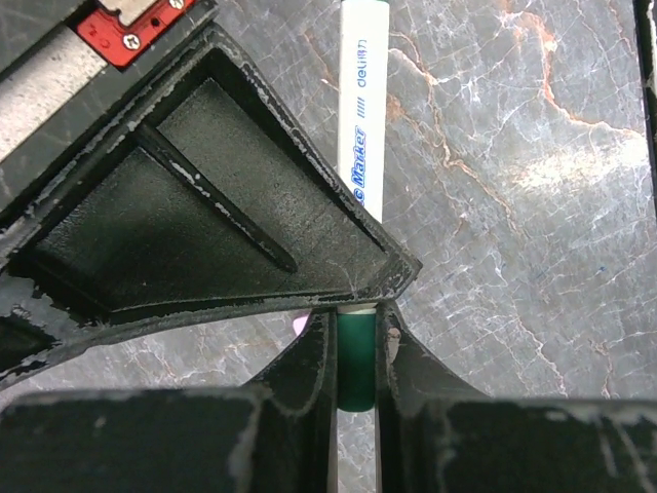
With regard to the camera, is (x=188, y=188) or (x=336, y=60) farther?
(x=336, y=60)

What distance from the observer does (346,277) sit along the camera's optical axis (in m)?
0.124

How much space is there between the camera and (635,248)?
0.255 meters

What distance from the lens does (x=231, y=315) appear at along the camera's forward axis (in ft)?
0.355

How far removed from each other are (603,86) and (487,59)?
2.59 inches

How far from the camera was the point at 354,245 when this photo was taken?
0.123 m

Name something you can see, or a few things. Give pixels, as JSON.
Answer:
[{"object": "white marker pen", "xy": [364, 114]}]

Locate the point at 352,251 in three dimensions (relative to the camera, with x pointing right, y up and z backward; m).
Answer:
(0.007, -0.001, -0.123)

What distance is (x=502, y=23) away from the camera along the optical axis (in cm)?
23.4

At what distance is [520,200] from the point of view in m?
0.261

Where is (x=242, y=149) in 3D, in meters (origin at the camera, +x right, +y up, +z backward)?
(-0.020, 0.022, -0.104)

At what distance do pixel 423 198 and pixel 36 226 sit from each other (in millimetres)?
224

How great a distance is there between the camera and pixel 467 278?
0.930ft

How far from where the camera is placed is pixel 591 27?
225 mm

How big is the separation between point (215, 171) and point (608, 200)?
24.2cm

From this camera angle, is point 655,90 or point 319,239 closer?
point 319,239

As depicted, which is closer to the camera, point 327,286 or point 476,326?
point 327,286

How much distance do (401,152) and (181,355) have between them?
8.96 inches
